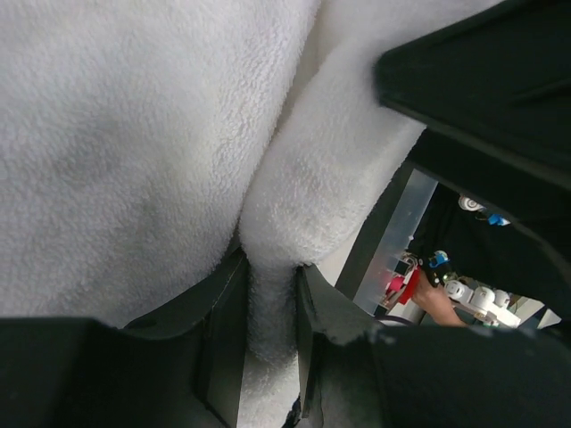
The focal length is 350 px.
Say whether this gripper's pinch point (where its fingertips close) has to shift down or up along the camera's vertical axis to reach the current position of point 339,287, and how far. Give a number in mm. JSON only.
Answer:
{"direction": "down", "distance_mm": 60}

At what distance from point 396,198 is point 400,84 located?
0.374 metres

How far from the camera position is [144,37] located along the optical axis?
0.281 feet

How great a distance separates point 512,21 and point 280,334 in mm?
116

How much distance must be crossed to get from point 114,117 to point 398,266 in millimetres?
823

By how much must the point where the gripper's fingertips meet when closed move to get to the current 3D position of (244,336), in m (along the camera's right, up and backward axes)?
(-0.010, -0.028, 0.015)

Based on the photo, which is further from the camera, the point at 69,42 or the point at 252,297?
the point at 252,297

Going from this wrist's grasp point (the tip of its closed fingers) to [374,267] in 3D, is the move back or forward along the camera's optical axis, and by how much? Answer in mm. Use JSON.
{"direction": "forward", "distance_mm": 402}

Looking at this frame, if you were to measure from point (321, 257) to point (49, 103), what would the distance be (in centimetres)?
9.1

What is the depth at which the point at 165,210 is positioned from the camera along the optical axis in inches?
4.45

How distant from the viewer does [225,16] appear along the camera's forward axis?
10.4 cm

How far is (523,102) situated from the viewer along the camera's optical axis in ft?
0.279

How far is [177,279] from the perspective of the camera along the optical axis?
12.4 centimetres

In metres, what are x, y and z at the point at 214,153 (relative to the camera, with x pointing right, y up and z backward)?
(-0.023, 0.021, -0.117)

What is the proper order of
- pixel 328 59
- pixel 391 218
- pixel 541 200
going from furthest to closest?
pixel 391 218, pixel 541 200, pixel 328 59

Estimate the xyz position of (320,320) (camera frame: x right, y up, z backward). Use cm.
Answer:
(0.8, -2.2, -7.7)

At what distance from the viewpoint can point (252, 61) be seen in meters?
0.117

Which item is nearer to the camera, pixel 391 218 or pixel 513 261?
pixel 391 218

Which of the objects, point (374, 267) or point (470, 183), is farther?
point (374, 267)

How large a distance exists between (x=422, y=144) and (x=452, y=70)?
0.072 m

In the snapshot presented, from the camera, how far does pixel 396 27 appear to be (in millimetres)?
106

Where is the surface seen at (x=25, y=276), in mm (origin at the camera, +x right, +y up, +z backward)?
(-64, -14, -85)

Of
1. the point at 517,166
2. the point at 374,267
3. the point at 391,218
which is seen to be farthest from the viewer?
the point at 374,267

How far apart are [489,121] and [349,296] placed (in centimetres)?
40.0

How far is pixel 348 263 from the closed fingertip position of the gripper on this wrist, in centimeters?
24.5

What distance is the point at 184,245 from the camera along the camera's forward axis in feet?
0.399

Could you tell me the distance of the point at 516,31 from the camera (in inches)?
3.40
